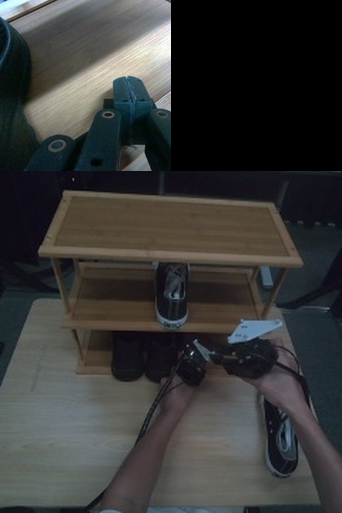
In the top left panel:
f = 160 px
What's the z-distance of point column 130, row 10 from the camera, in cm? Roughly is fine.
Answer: 16 centimeters
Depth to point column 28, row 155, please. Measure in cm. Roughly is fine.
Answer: 9 centimeters
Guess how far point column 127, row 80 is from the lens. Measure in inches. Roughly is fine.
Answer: 3 inches
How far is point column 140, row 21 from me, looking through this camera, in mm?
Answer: 152 millimeters
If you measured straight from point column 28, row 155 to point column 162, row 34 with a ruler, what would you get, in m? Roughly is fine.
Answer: 0.14 meters
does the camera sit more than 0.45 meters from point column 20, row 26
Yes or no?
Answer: No
